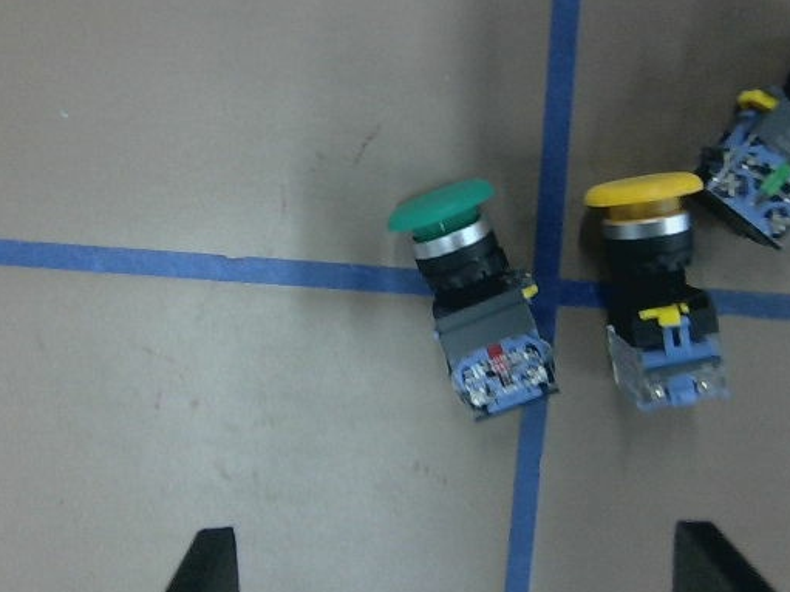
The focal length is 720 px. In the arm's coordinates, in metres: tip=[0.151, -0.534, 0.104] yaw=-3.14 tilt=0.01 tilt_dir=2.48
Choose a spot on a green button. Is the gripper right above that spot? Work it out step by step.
Green button: at (476, 299)
Spot straight below the gripper: (425, 394)
Offset right in the image ~ 0.016 m
Offset up in the image ~ 0.041 m
Image right, in the arm's axes = (cos(yaw), sin(yaw)) = (cos(-3.14), sin(-3.14)) = (-1.000, -0.002)
Image up, in the arm's axes = (-sin(yaw), cos(yaw)) = (0.002, -1.000)
Move = offset right * image right + offset up * image up = 0.016 * (-1.000, -0.002) + 0.041 * (0.002, -1.000) = (-0.016, -0.041) m
Goal = tip + move = (0.151, -0.534) + (-0.016, -0.041) = (0.135, -0.575) m
Distance to move = sqrt((-0.016)**2 + (-0.041)**2) = 0.044 m
Lined up (within 0.02 m)? 0.044 >= 0.02, so no
